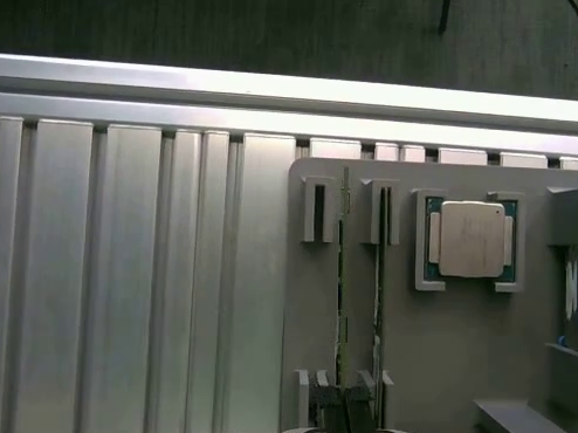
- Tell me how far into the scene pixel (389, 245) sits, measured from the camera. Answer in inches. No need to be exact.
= 10
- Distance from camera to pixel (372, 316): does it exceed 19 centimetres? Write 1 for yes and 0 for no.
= 1
